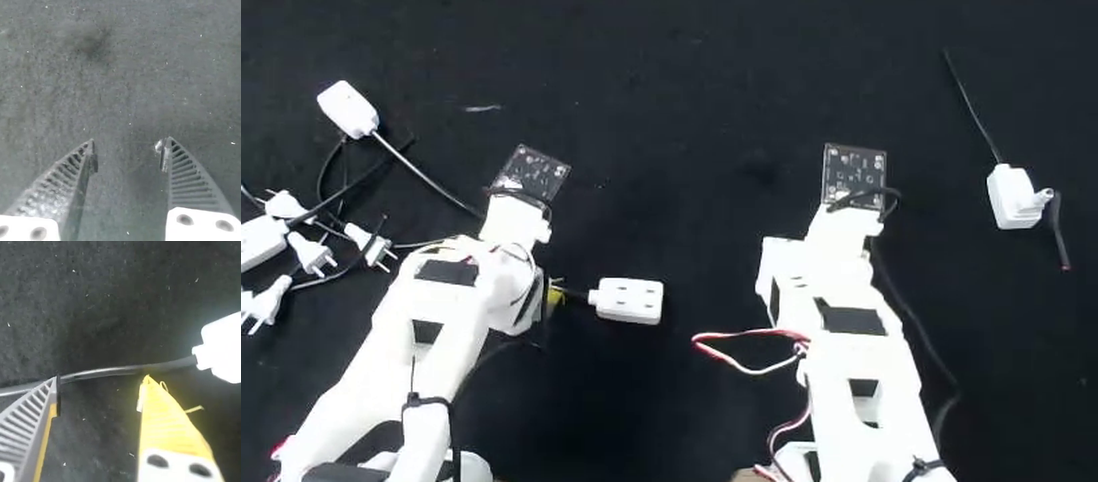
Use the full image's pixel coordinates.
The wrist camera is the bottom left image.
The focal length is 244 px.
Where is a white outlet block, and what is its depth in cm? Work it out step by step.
Position in the image: (233, 350)
Edges: (227, 315), (227, 381)
Span in the image = 381 − 315 = 66 px
True span ≈ 3.0 cm
Distance from the camera = focal length × true span / span in the image = 244 × 3.0 / 66 = 11.1 cm
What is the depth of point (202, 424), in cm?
13.0
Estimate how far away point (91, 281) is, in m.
0.129
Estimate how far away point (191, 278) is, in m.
0.126
